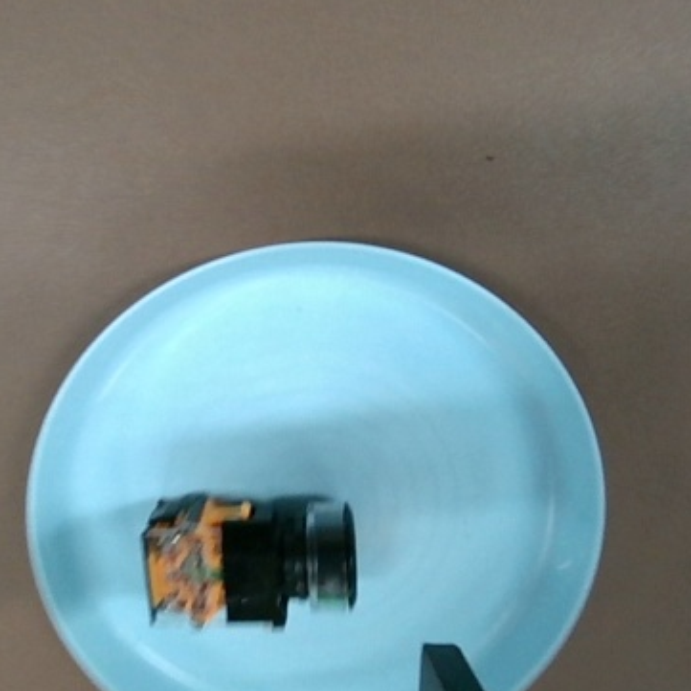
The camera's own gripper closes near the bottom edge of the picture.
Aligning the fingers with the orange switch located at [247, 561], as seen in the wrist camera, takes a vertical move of 0.7 cm up.
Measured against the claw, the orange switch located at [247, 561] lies right.
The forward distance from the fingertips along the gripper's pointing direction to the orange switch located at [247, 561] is 6.6 cm.
